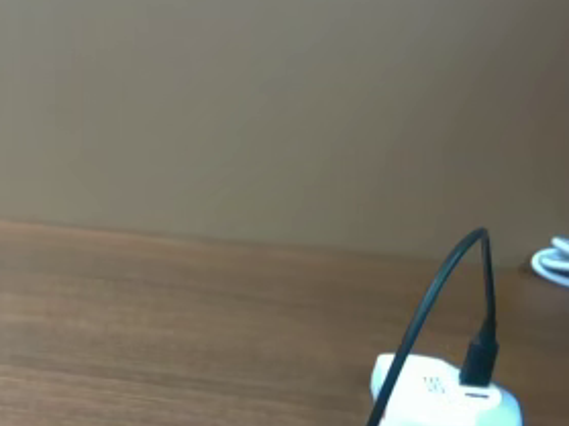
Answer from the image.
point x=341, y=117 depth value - 24.2 in
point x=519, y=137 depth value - 25.1 in
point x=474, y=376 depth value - 14.5 in
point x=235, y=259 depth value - 24.0 in
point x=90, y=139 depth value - 23.6 in
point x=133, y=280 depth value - 21.4 in
